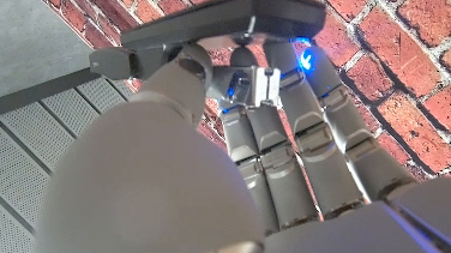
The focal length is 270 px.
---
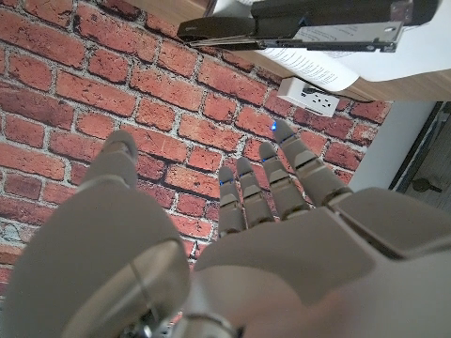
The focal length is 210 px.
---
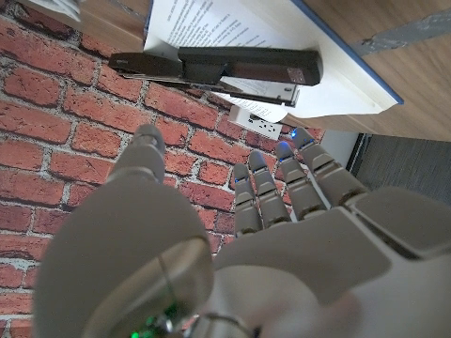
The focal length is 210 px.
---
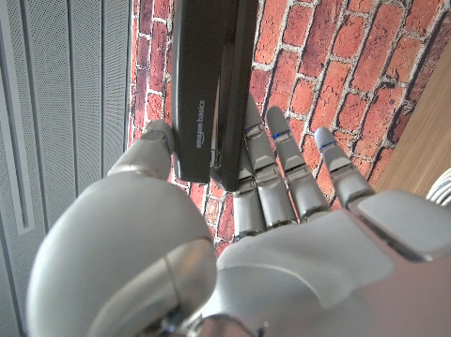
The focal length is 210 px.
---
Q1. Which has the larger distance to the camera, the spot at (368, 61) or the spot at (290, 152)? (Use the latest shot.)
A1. the spot at (368, 61)

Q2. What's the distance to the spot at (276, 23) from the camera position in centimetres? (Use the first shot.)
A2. 10.8 centimetres

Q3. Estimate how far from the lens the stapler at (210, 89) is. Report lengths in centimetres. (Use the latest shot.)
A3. 11.5 centimetres

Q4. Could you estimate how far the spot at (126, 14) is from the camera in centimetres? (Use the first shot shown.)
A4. 78.4 centimetres

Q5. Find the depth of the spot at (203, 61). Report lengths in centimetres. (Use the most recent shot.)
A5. 11.2 centimetres

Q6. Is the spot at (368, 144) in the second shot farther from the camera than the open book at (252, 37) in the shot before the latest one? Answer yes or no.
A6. yes

